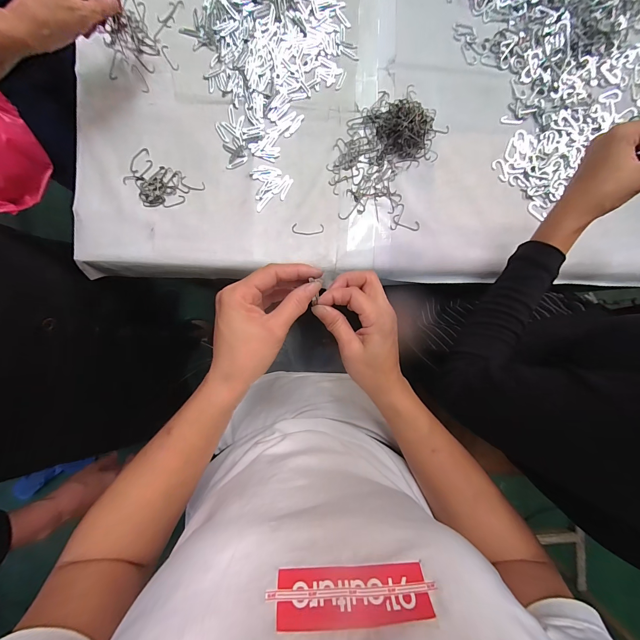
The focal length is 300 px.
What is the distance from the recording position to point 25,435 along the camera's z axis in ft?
1.291

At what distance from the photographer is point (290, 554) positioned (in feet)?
0.567

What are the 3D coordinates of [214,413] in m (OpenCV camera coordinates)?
(-0.085, 0.075, 0.245)

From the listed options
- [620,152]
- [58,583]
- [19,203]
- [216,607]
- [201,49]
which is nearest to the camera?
[216,607]

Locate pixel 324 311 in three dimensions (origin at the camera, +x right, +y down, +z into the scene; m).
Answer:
(0.004, -0.008, 0.296)

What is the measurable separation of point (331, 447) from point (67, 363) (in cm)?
41.7

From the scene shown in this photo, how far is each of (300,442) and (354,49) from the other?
570mm

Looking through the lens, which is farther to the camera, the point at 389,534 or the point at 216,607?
the point at 389,534

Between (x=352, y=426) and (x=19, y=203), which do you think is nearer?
(x=352, y=426)

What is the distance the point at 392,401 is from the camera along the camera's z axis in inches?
11.34

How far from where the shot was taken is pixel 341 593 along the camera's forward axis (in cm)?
16.1

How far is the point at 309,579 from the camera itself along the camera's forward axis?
16.5 centimetres

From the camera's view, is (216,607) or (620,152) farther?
(620,152)

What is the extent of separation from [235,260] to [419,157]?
32.6cm

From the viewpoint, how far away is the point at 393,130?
455mm

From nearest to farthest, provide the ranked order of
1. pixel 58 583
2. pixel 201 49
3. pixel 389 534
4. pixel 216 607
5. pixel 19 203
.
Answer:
pixel 216 607 → pixel 389 534 → pixel 58 583 → pixel 201 49 → pixel 19 203

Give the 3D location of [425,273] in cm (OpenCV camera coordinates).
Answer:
(16.8, -7.4, 48.3)

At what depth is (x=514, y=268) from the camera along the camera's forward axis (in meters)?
0.345

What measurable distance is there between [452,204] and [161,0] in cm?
53.6

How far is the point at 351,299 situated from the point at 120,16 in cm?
48.4

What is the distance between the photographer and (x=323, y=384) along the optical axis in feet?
1.330

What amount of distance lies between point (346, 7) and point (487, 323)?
523mm

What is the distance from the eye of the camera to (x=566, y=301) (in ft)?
1.444
